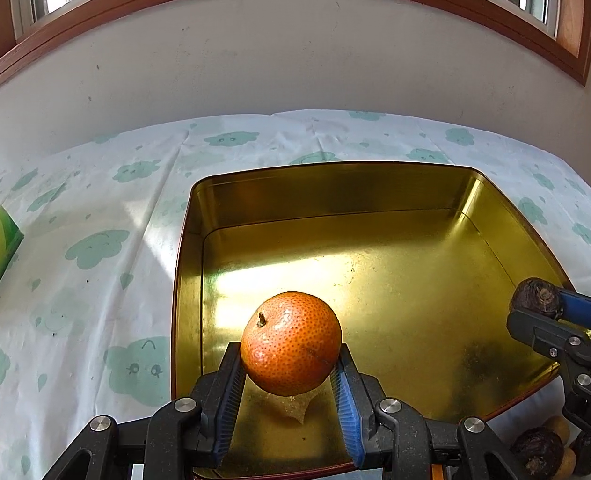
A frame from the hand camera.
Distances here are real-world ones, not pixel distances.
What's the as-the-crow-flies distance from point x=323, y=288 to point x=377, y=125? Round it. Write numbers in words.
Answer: Twelve inches
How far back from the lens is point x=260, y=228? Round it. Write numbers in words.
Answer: Nine inches
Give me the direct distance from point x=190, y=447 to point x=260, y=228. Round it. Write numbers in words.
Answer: Seven inches
